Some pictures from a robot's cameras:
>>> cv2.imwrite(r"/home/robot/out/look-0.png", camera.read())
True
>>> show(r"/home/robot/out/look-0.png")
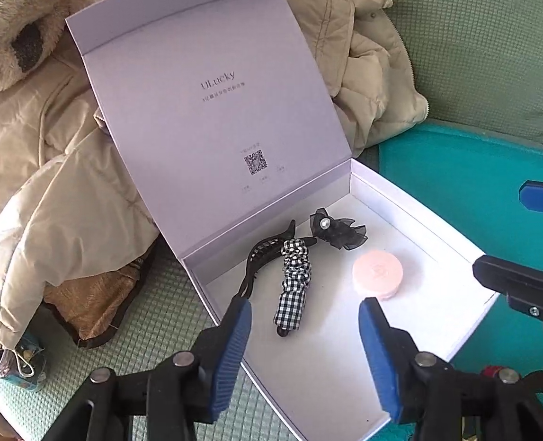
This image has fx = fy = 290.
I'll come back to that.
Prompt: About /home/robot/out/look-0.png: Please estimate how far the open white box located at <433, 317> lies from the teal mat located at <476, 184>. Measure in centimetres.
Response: 22.9 cm

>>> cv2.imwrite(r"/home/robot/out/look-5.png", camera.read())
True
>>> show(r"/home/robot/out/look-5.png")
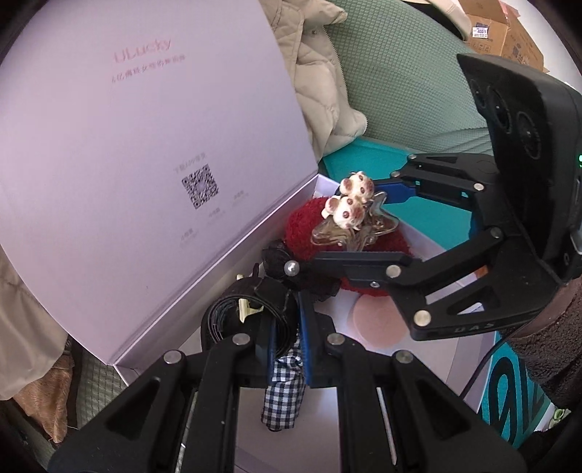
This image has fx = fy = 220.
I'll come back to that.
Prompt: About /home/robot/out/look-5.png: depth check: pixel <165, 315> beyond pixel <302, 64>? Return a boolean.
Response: False

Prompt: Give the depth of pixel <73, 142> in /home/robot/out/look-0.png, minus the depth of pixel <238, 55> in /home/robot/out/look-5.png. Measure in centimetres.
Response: 10.8 cm

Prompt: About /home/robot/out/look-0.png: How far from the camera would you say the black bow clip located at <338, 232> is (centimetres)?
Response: 28.9 cm

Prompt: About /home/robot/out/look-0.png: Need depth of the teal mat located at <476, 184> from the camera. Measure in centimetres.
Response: 34.5 cm

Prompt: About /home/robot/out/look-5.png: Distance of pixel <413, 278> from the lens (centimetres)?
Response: 8.9 cm

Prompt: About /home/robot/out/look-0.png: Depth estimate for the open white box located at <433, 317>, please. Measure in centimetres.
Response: 24.2 cm

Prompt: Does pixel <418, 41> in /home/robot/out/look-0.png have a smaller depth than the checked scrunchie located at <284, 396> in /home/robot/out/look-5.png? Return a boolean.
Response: False

